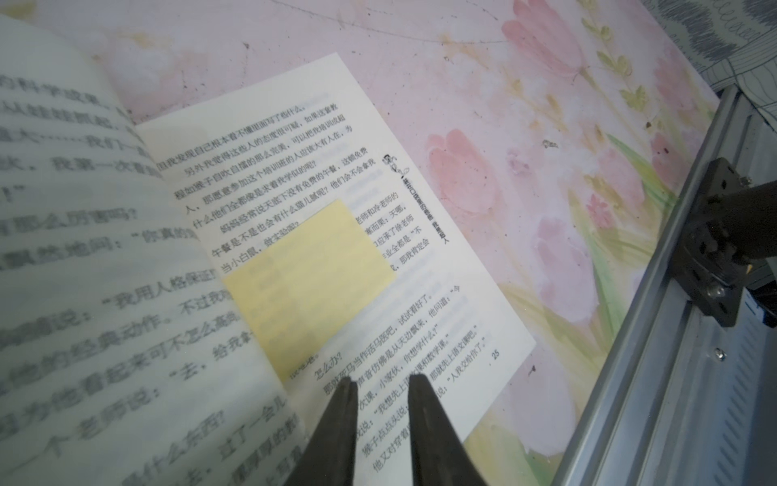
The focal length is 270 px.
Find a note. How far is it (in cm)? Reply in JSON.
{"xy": [308, 273], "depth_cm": 13.7}
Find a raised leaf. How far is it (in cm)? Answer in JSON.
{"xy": [105, 294], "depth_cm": 7.5}
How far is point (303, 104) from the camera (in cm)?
16.4
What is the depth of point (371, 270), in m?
0.15
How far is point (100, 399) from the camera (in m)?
0.07
